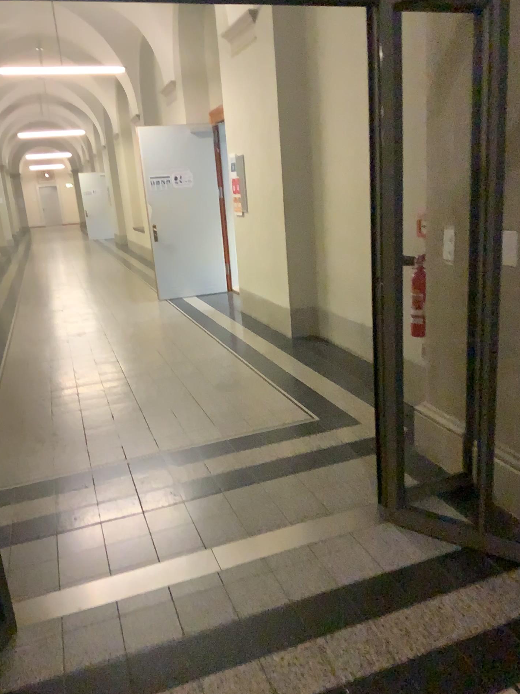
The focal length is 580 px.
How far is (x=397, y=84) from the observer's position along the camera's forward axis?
209 centimetres

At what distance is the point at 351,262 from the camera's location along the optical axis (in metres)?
4.86

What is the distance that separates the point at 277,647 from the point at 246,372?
114 inches

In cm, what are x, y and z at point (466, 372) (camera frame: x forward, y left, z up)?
(255, -90, -11)

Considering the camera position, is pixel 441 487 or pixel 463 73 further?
pixel 441 487

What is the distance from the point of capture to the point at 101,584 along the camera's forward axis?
7.63 ft

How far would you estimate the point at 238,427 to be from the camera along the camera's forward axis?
3.76 meters

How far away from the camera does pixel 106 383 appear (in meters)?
4.76

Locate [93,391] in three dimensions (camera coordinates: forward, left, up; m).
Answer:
(4.60, 1.32, -0.35)

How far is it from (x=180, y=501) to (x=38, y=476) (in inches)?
36.9

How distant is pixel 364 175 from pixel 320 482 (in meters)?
2.63

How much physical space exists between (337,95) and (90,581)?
13.3ft

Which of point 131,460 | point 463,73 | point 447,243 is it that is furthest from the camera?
point 131,460

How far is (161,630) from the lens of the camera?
2062mm

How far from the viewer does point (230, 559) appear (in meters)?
2.43

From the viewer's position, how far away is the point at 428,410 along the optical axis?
3.11m

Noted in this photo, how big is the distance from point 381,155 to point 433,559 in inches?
62.4

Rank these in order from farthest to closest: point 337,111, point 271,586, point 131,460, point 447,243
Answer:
point 337,111 > point 131,460 > point 447,243 > point 271,586

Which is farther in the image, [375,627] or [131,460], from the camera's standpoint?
[131,460]

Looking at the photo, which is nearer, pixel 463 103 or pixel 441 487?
pixel 463 103

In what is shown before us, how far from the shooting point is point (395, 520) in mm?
2578

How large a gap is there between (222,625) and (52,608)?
26.1 inches

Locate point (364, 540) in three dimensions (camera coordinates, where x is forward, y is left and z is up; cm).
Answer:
(249, -45, -82)
